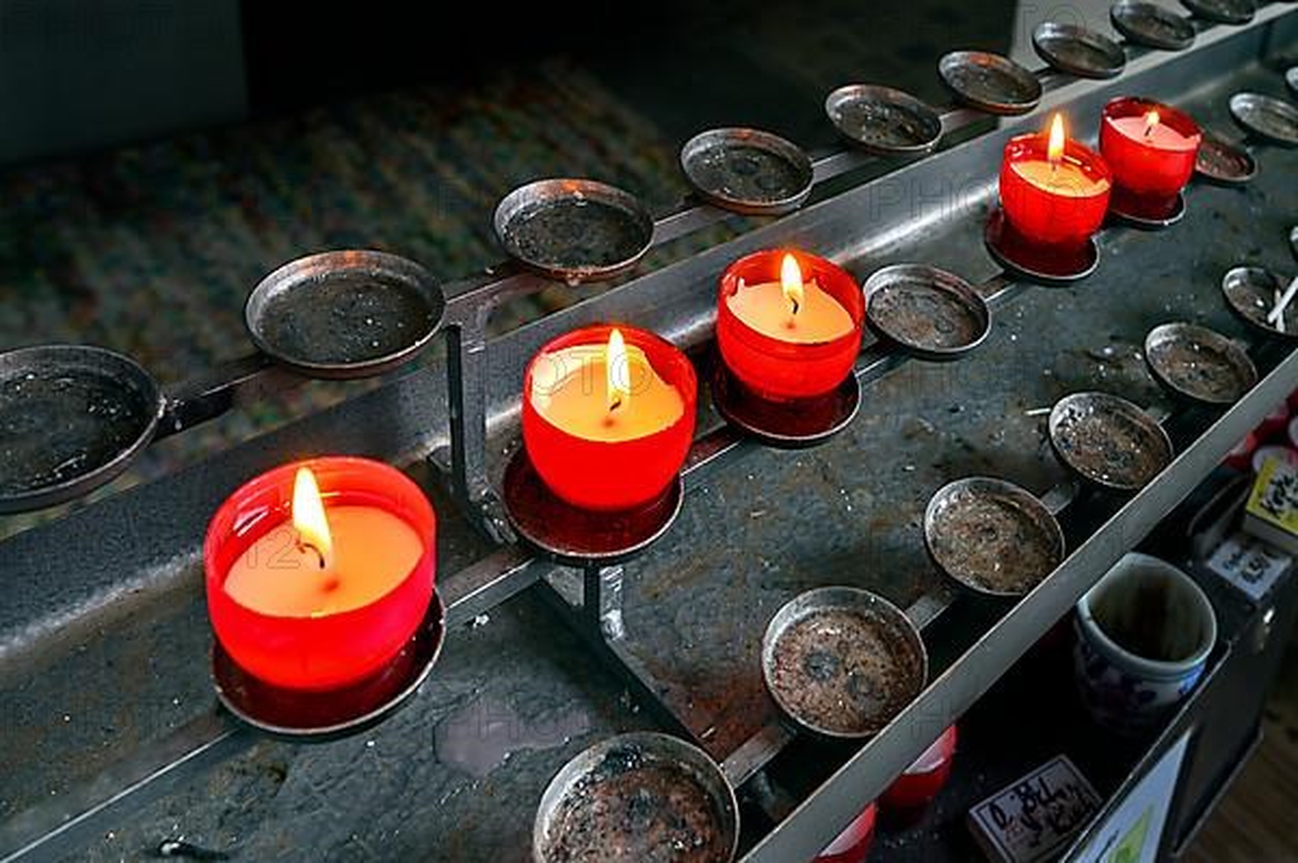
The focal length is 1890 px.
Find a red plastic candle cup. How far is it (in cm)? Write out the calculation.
Position in the image: (316, 580)
Opposite edges: (223, 647), (422, 492)
Size in pixels = √((422 − 223)² + (647 − 492)²) = 252 px
Real size ≈ 7.2 cm
Distance = focal length × real size ÷ size in pixels = 1890 × 7.2 ÷ 252 = 54.0 cm
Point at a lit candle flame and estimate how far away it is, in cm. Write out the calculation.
Position in the image: (310, 515)
Opposite edges: (299, 468), (323, 567)
Size in pixels = √((323 − 299)² + (567 − 468)²) = 102 px
Real size ≈ 2.9 cm
Distance = focal length × real size ÷ size in pixels = 1890 × 2.9 ÷ 102 = 53.7 cm
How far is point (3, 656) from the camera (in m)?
0.65
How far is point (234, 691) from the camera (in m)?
0.53
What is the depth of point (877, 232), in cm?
91.9
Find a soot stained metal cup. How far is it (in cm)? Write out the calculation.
Position in the image: (842, 662)
Opposite edges: (762, 645), (926, 678)
Size in pixels = √((926 − 762)² + (678 − 645)²) = 167 px
Real size ≈ 5.7 cm
Distance = focal length × real size ÷ size in pixels = 1890 × 5.7 ÷ 167 = 64.5 cm
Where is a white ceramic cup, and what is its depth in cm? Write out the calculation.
Position in the image: (1141, 643)
Opposite edges: (1115, 729), (1162, 561)
Size in pixels = √((1162 − 1115)² + (729 − 561)²) = 174 px
Real size ≈ 7.9 cm
Distance = focal length × real size ÷ size in pixels = 1890 × 7.9 ÷ 174 = 85.8 cm
